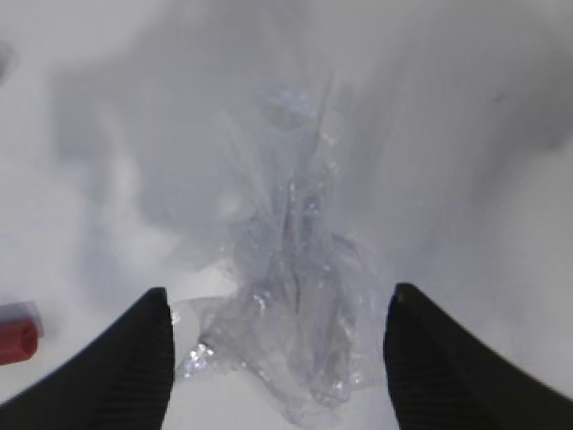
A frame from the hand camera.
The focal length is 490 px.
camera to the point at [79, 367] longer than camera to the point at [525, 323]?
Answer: no
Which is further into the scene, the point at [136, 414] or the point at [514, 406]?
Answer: In this photo, of the point at [136, 414] and the point at [514, 406], the more distant one is the point at [136, 414].
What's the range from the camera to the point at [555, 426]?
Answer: Relative to the camera, the point at [555, 426] sits at a depth of 6.6 centimetres.
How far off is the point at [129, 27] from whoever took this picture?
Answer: As far as I can tell, the point at [129, 27] is 14.1 centimetres from the camera.
